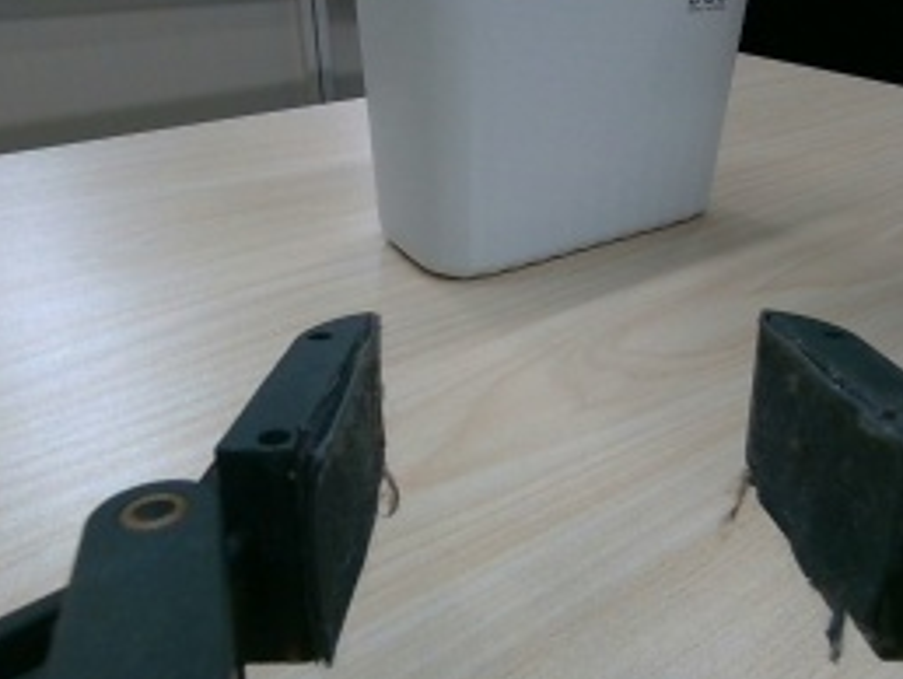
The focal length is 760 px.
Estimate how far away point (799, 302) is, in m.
0.272
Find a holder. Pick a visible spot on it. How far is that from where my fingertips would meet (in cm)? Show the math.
Where the fingertips would meet: pixel (572, 361), depth ≈ 11.4 cm
Holder: pixel (554, 85), depth ≈ 25.7 cm
Ahead = object depth − fingertip depth = 25.7 − 11.4 = 14.3 cm
Right of the fingertips ≈ 0.6 cm
Down from the fingertips ≈ -8.4 cm
Distance = √(ahead² + right² + down²) = √(14.3² + 0.6² + (-8.4)²) = 16.6 cm
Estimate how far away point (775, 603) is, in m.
0.158
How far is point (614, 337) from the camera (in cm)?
24.9
